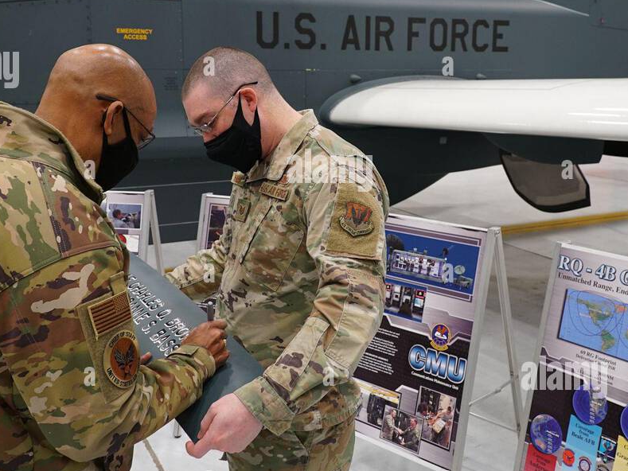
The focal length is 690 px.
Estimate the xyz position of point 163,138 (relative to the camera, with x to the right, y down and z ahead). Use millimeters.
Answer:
(-1018, -658, 4673)

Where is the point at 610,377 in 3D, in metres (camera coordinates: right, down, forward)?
(1.14, 0.54, 2.65)

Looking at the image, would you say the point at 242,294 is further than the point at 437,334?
No

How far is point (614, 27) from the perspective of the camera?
20.1 feet

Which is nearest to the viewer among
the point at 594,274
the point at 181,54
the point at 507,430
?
the point at 594,274

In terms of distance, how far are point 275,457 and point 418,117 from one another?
114 inches

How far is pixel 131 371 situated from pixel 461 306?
6.84 ft

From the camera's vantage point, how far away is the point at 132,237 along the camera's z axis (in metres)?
4.50

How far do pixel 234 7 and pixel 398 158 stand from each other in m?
1.80

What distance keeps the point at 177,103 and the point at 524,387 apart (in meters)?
2.89

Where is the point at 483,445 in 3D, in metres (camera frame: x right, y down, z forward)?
(0.94, 1.16, 3.84)

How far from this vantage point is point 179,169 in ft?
16.2

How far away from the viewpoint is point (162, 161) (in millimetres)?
4860

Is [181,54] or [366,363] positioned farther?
[181,54]

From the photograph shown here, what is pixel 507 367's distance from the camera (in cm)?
483

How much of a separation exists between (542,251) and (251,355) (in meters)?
6.49

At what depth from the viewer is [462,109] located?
4194 millimetres

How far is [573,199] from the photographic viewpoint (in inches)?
296

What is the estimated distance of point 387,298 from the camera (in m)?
3.55

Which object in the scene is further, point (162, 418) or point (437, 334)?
point (437, 334)

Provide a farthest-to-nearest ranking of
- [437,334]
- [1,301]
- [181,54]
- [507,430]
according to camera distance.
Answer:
[181,54], [507,430], [437,334], [1,301]

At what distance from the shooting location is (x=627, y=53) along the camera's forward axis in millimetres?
6182

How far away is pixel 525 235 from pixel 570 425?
6.04 m
